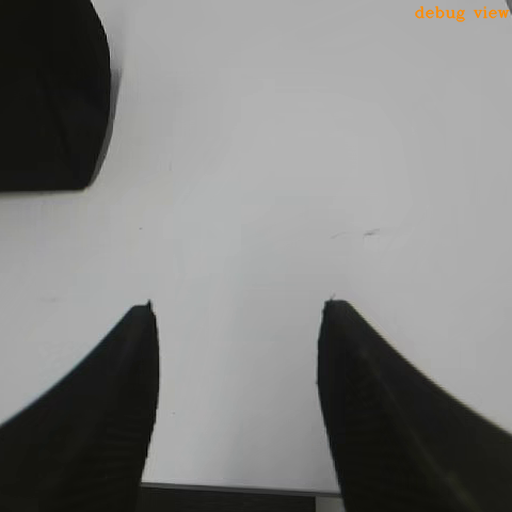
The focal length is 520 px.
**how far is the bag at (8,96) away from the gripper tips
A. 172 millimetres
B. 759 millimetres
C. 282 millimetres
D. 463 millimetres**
C

